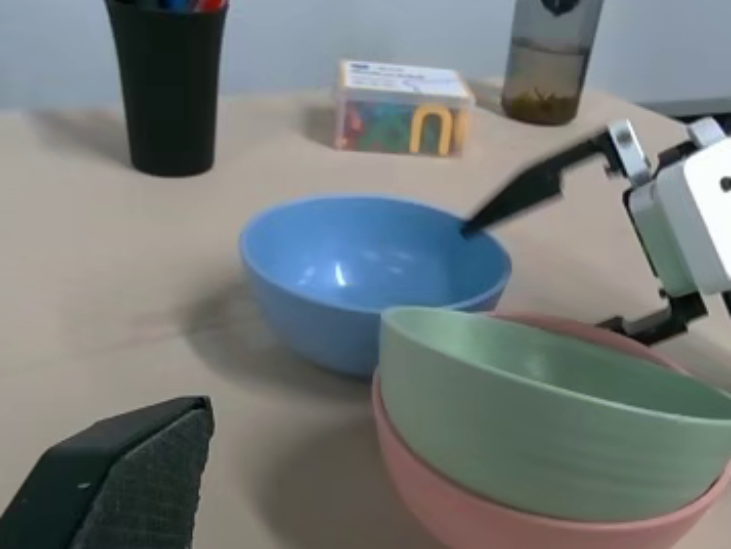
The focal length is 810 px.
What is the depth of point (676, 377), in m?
0.307
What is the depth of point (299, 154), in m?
0.673
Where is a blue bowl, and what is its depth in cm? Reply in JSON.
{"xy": [328, 261], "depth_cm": 44.9}
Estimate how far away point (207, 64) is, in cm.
57.4
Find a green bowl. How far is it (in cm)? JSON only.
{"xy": [551, 425], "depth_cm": 23.4}
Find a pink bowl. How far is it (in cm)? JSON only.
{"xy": [529, 547], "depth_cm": 25.7}
